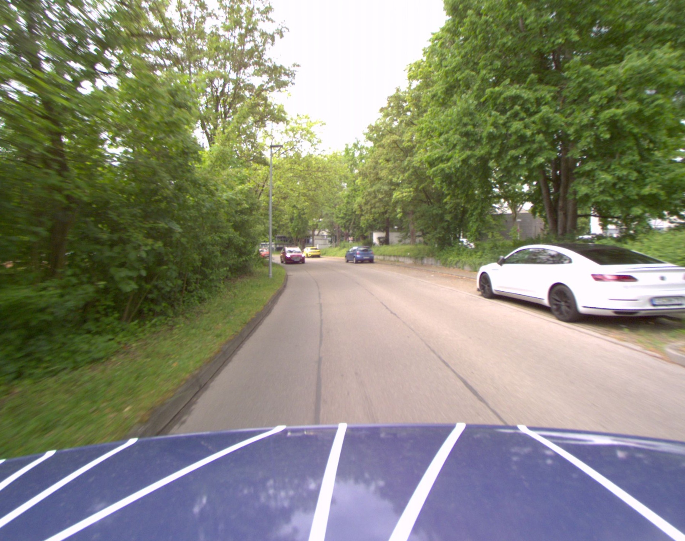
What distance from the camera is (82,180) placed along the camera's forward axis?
4.51 m

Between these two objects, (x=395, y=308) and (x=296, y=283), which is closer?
(x=395, y=308)

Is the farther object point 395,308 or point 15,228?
point 395,308

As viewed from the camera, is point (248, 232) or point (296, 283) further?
point (248, 232)

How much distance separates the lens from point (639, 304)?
5.25 m

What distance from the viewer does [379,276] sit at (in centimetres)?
1762

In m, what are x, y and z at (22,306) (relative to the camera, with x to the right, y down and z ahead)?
(-3.28, 0.36, 3.61)

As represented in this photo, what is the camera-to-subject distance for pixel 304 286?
15.0 metres

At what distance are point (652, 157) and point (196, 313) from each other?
13.4 m

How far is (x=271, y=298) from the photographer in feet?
35.2

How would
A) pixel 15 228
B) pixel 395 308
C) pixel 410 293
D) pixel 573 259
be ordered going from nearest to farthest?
pixel 15 228 → pixel 573 259 → pixel 395 308 → pixel 410 293

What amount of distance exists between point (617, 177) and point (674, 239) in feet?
6.99

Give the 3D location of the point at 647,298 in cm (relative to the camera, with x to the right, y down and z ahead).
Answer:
(461, 41, 530)

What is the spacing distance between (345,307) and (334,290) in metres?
3.79

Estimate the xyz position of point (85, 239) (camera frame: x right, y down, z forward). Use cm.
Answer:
(-399, -49, 541)

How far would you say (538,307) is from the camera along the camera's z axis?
709cm

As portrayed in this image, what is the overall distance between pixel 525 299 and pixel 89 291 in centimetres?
775

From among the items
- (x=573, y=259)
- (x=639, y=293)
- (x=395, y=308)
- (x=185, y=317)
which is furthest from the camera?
(x=395, y=308)

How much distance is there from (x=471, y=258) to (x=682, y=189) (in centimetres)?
913

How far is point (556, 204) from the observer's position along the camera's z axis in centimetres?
1544

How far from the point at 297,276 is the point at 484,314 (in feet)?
45.3

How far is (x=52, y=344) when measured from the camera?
13.5ft

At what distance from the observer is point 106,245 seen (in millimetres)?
5205
